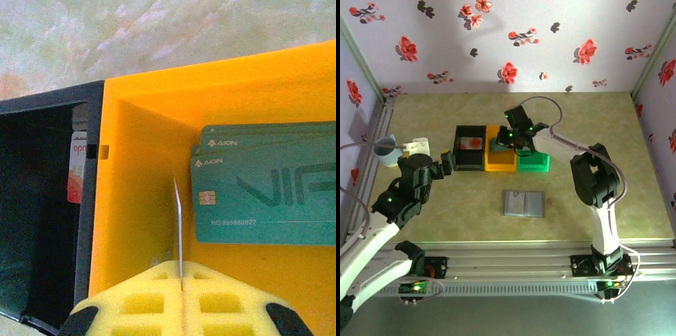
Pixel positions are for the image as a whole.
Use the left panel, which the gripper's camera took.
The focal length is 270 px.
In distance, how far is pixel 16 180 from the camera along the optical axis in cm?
20.3

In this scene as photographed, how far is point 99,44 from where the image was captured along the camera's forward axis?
9.94 inches

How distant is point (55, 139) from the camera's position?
8.82 inches

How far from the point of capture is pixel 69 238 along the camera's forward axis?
239mm

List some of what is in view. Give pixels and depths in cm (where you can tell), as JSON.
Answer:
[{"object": "card", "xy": [178, 217]}, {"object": "orange bin", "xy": [141, 176], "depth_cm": 14.0}]

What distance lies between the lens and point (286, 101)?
0.108 meters

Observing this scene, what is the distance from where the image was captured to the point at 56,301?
0.739 feet

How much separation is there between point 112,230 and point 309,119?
11.1cm

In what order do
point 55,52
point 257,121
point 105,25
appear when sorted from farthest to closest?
point 55,52
point 105,25
point 257,121

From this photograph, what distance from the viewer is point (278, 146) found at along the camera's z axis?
145mm

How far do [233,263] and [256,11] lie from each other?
0.159m

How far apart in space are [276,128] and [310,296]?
0.091 meters

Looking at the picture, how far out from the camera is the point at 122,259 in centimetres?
13.1

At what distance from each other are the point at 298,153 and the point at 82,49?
223 millimetres

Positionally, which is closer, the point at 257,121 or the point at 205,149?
the point at 257,121

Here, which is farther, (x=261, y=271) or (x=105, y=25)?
(x=105, y=25)

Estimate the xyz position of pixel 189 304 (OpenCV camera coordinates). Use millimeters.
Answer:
(5, 32, 64)

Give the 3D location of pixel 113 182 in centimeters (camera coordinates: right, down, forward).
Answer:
(-2.5, 0.7, 12.7)
